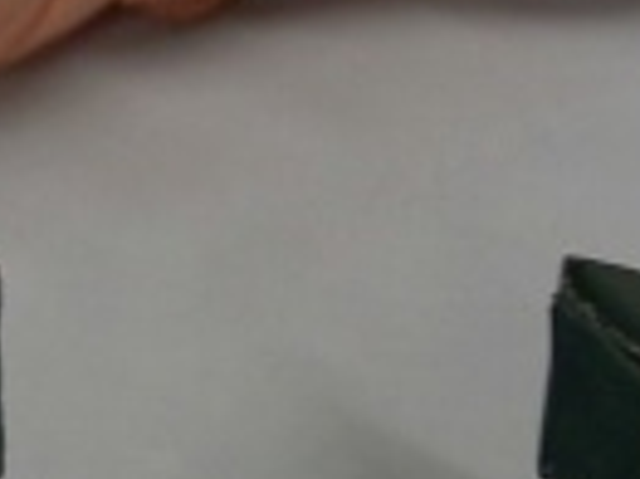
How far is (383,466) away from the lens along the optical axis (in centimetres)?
13.8

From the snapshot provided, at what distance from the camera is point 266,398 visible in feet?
0.460

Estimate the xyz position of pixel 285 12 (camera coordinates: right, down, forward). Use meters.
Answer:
(-0.006, -0.038, 0.178)

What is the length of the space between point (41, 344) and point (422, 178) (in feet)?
0.200

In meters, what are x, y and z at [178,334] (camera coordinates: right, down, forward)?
(-0.020, 0.013, 0.144)

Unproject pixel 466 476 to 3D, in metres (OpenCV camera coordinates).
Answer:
(0.018, 0.030, 0.138)

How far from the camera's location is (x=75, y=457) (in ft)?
0.443

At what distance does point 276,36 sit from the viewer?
0.574 feet

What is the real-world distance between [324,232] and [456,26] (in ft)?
0.150

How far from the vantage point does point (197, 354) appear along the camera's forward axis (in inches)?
5.63

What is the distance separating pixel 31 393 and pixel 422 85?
7.7 cm

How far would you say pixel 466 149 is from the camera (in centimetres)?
16.5

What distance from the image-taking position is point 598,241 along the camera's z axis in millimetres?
158

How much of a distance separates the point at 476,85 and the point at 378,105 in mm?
16

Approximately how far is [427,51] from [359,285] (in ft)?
0.149

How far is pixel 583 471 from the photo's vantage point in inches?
3.76

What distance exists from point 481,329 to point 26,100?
0.260 feet

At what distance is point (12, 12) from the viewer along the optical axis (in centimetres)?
15.5
